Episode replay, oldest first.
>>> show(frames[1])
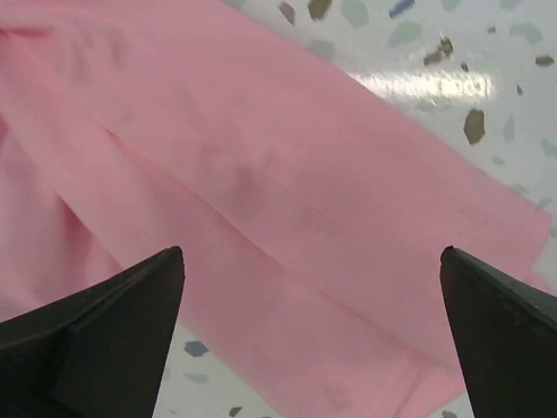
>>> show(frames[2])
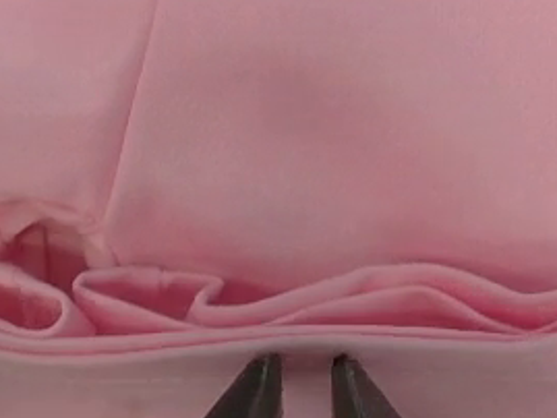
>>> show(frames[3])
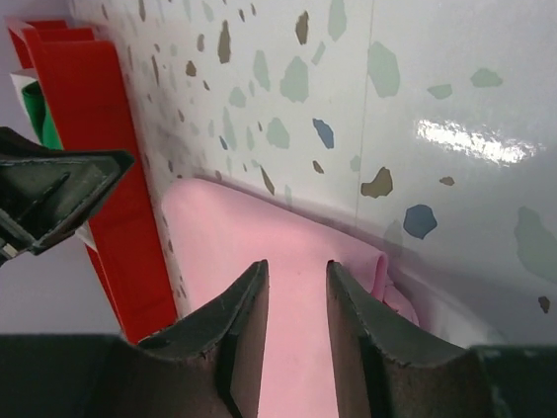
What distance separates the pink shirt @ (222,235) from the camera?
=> about 0.294 m
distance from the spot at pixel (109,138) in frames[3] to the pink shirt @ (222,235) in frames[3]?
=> about 0.233 m
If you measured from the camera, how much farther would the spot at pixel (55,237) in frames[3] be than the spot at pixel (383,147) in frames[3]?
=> about 0.152 m
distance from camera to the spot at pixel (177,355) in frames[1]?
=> about 0.293 m
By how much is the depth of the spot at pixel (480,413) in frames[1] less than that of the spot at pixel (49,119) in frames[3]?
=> 0.347 m
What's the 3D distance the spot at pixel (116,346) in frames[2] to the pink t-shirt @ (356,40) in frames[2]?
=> about 0.077 m
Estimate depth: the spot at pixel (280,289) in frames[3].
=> about 0.238 m
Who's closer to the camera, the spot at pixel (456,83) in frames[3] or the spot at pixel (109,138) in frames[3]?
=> the spot at pixel (456,83) in frames[3]
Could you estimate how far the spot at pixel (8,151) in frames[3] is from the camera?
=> about 0.310 m
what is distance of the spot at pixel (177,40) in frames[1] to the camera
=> about 0.250 m
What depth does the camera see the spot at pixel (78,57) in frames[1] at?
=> about 0.243 m
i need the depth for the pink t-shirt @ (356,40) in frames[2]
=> about 0.157 m
